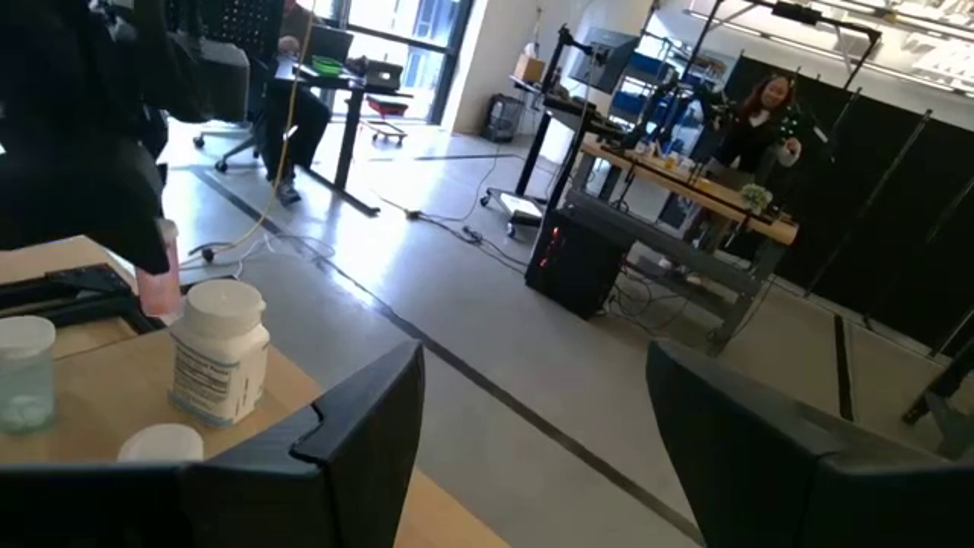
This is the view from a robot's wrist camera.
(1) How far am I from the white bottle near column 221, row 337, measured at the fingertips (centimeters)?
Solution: 24.2 cm
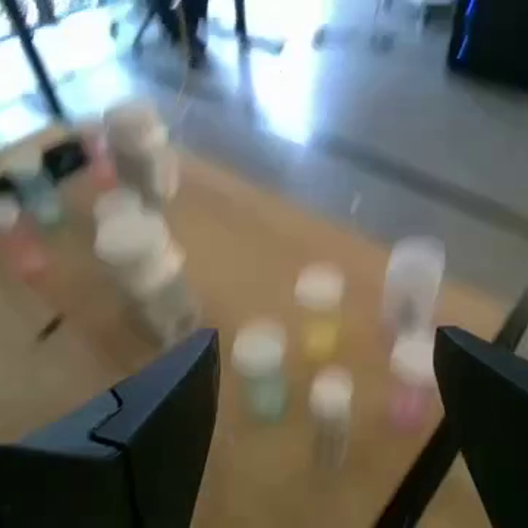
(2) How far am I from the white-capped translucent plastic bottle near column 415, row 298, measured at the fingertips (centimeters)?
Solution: 20.5 cm
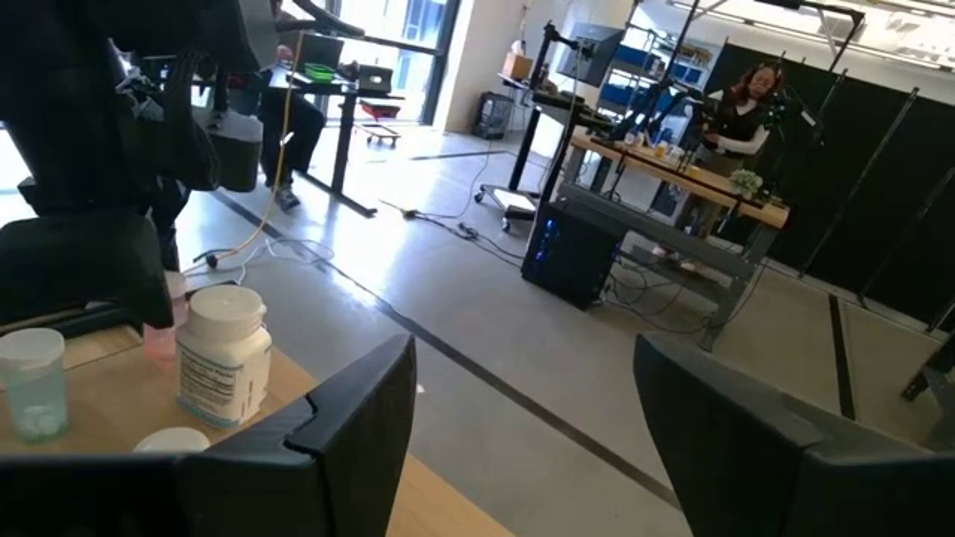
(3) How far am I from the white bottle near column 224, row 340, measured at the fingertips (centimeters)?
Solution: 24.1 cm
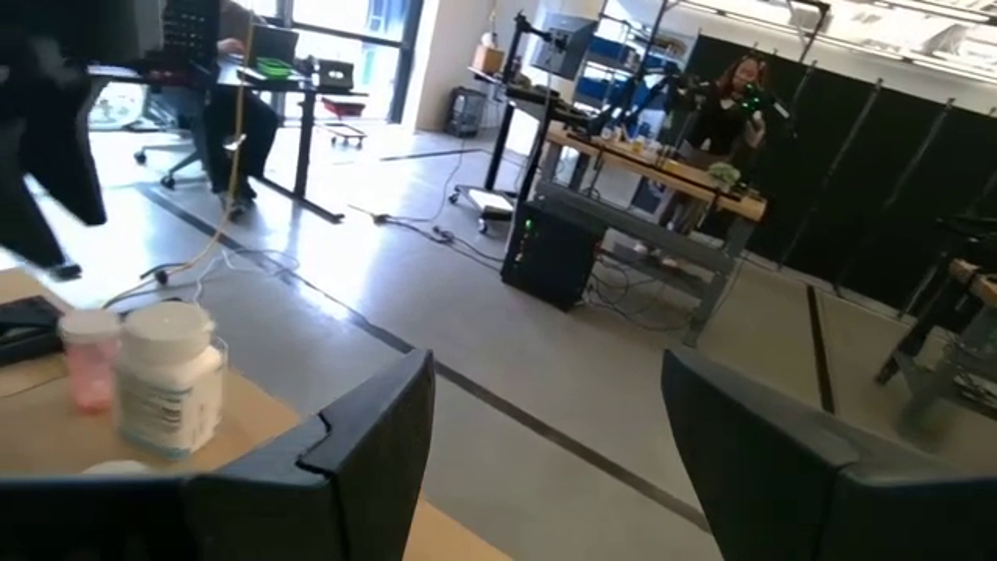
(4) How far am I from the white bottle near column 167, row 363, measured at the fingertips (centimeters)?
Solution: 25.1 cm
